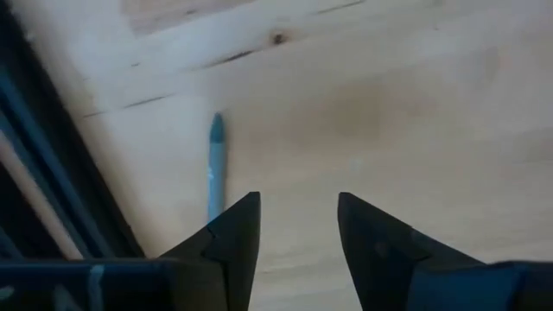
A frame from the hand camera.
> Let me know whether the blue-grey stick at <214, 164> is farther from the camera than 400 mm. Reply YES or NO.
NO
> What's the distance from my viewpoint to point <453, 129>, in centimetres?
13.8 cm
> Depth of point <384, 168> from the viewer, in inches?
5.8 in
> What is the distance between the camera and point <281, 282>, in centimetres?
18.3 cm
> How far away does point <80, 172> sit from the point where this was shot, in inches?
5.7 in
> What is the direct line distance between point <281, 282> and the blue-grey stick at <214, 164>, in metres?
0.092 m
